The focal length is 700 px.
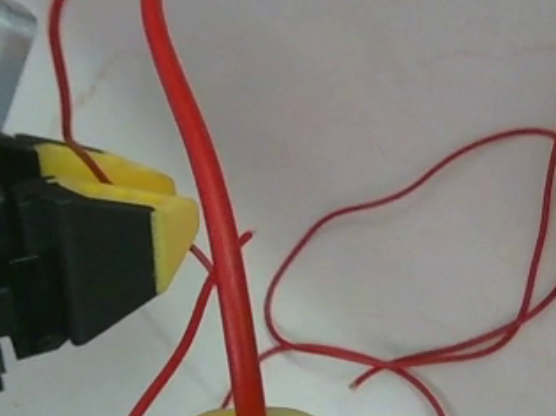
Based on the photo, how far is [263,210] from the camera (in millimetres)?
402

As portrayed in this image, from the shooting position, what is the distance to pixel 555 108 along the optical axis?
37.5 centimetres

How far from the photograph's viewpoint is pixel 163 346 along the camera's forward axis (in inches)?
15.58

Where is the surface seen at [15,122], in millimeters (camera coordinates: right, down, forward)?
(-178, -58, 462)

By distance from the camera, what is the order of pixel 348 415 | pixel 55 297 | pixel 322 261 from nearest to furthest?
pixel 55 297 → pixel 348 415 → pixel 322 261

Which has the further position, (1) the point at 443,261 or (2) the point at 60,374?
(2) the point at 60,374

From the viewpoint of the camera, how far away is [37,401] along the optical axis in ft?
1.33

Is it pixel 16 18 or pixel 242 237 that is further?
pixel 242 237

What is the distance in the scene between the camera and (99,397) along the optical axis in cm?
39.8

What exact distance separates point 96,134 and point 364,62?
175 millimetres

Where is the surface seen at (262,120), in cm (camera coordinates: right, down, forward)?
(-1.0, -5.2, 41.6)

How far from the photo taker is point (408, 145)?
390mm

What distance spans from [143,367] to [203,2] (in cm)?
23.3

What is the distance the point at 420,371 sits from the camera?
35.8cm

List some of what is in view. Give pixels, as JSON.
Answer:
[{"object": "red cable", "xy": [207, 166]}]

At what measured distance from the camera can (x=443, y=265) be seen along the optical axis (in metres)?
0.37

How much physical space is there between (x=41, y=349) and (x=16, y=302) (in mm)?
23
